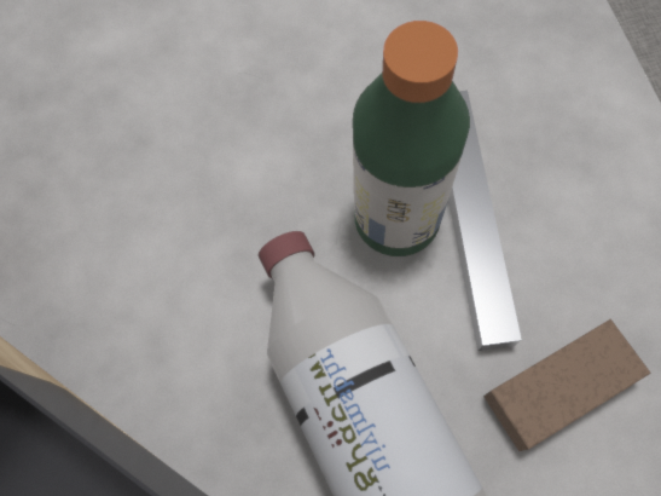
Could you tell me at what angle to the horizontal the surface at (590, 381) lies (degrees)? 0°
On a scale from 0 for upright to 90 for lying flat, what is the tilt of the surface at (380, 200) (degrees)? 0°
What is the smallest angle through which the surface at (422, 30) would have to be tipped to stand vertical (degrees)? 90°
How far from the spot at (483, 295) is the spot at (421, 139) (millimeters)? 122 millimeters
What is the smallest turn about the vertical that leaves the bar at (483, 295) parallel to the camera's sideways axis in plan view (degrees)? 84°
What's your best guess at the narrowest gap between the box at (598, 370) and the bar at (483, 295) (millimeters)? 15 millimeters
